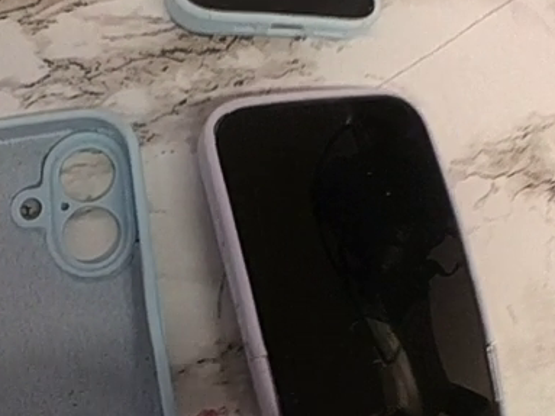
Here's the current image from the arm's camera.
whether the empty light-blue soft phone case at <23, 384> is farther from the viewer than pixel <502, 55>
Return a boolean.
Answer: false
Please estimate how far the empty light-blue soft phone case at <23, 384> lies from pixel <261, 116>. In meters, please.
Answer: That's roughly 0.098 meters.
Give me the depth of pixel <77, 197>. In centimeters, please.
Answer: That's 12.9 centimeters.
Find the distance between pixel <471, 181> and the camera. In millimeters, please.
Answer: I'd say 168 millimeters.
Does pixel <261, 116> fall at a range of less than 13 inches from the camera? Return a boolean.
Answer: true
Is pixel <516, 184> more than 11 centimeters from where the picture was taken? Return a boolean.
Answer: true
